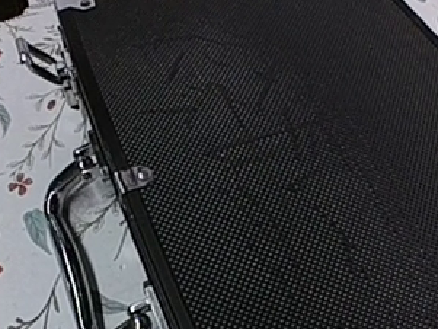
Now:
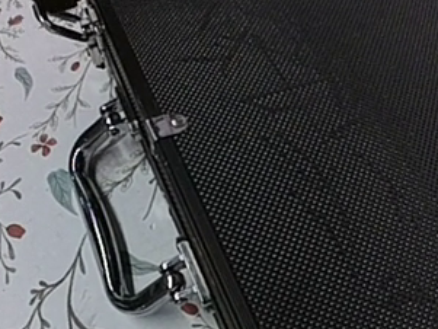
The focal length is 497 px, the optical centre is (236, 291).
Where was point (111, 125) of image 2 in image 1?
[83, 170]
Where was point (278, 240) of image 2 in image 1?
[235, 292]
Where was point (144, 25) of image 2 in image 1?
[115, 74]
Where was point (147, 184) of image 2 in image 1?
[118, 225]
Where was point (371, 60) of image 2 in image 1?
[332, 110]
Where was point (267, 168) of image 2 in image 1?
[226, 221]
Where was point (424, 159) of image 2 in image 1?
[377, 209]
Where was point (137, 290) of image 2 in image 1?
out of view
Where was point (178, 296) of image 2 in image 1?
out of view
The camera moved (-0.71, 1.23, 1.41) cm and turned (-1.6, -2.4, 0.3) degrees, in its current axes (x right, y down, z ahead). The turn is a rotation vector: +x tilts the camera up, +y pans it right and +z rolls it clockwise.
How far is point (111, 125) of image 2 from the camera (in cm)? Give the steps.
Match in image 1: (83, 170)
Lens distortion: too large to triangulate
Depth ≈ 23.1 cm
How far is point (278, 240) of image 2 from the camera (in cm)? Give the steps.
Match in image 1: (235, 292)
Lens distortion: small
Corrected for the turn = (235, 292) rotated by (1.6, 2.4, -0.3) degrees = (256, 278)
Shift in y = 278 - 240 = 38 px
Pixels from centre = 278 - 291 = -13 px
Depth = (focal length · move down - pixels from centre · move ahead) / shift = (497 · 1.23 - (-13) · 1.41) / 38 = (611.31 - (-18.33)) / 38 = 629.64 / 38 = 16.6 cm
